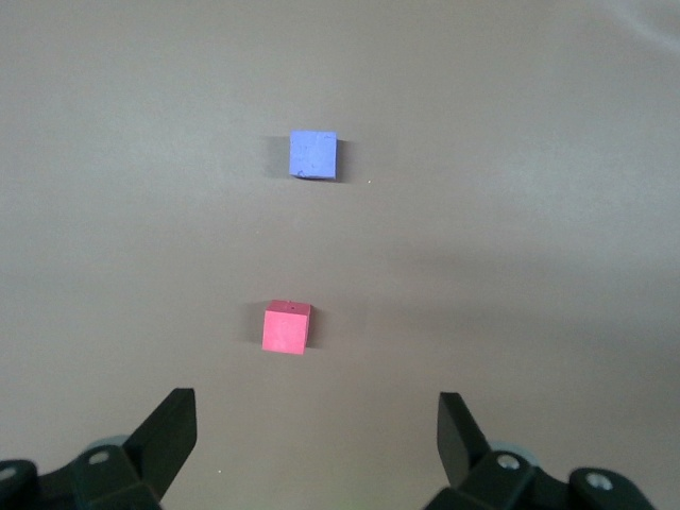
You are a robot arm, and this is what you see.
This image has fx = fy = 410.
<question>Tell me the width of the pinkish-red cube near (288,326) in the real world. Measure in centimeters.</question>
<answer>6.6</answer>
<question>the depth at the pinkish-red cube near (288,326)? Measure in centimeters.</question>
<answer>58.6</answer>
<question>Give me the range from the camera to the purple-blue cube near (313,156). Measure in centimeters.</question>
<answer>54.8</answer>
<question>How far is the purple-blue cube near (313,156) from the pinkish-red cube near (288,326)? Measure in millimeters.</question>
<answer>238</answer>
